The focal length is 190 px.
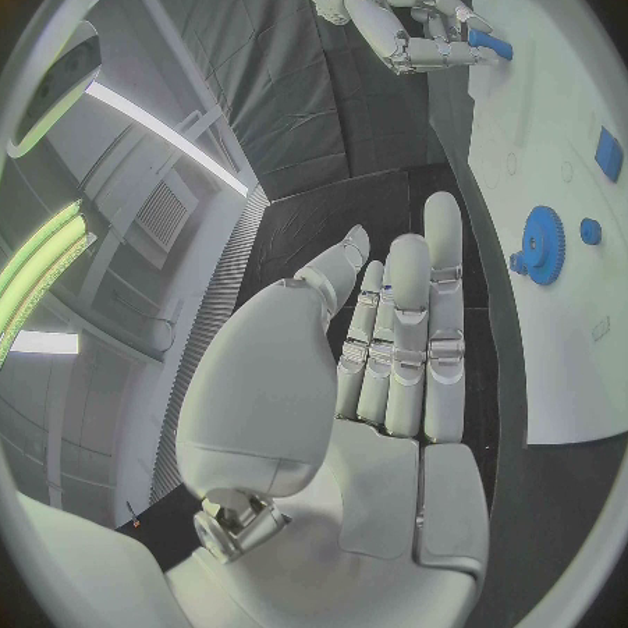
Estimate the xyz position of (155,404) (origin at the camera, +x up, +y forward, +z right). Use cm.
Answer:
(-63.1, 124.8, -137.6)

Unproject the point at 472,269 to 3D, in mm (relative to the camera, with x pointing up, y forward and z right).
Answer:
(164, 690, 738)

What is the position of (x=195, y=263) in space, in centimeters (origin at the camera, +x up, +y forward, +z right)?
(40.3, 169.7, -120.7)

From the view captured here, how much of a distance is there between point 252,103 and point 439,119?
1.16m

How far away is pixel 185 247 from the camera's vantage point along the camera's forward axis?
1.75 metres

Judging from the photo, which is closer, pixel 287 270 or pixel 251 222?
pixel 287 270

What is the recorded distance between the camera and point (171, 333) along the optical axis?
1.48m

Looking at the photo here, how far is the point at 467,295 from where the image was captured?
2.205 ft

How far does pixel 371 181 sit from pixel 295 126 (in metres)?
0.59

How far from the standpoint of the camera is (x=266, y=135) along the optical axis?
1.09 metres

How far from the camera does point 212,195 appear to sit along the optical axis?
79.27 inches

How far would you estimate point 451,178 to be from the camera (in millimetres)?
845

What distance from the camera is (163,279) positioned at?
160.1 cm

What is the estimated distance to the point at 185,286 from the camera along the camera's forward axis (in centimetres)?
162.0

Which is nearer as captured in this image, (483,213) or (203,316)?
(483,213)

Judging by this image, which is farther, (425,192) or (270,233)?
(270,233)

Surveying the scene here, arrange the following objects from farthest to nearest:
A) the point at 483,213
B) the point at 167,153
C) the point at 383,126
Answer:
the point at 167,153
the point at 383,126
the point at 483,213

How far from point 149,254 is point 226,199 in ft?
3.37

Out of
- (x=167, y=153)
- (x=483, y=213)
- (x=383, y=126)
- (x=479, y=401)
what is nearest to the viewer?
(x=483, y=213)

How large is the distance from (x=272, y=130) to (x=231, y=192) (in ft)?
4.05

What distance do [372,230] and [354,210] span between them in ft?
0.65

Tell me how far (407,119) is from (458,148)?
0.85 m

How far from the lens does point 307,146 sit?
1.12 m
